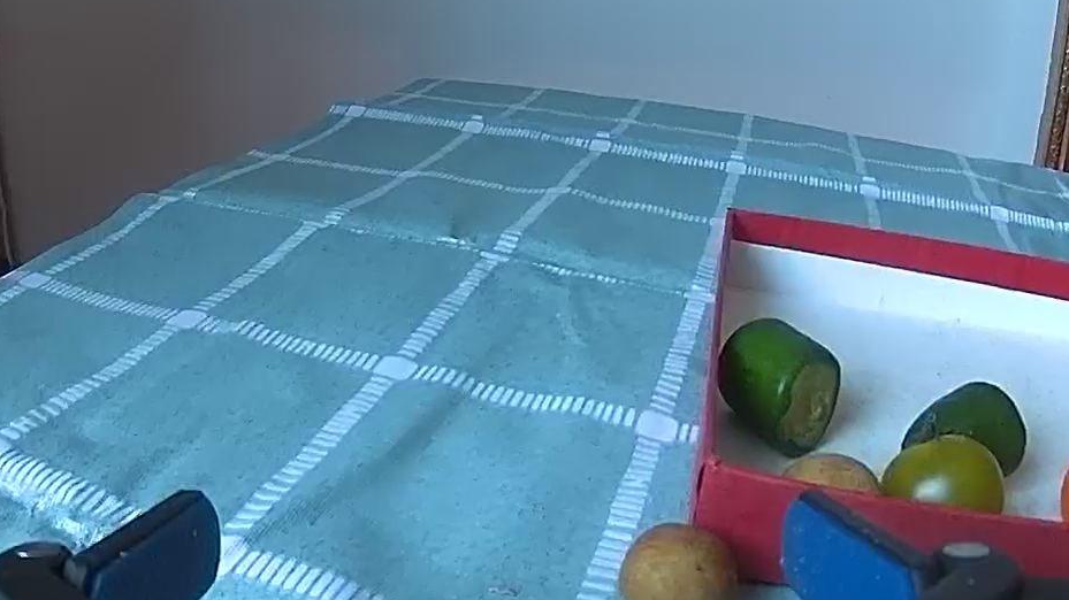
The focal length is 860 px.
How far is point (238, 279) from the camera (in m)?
0.354
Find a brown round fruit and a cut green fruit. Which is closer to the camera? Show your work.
Brown round fruit: at (678, 581), depth ~ 17.9 cm
Cut green fruit: at (780, 384), depth ~ 24.2 cm
Compare the depths: 17.9 < 24.2
Answer: brown round fruit
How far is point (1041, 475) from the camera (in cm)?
23.9
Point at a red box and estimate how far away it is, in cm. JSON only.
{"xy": [1068, 337], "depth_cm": 32.4}
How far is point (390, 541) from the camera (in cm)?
21.3
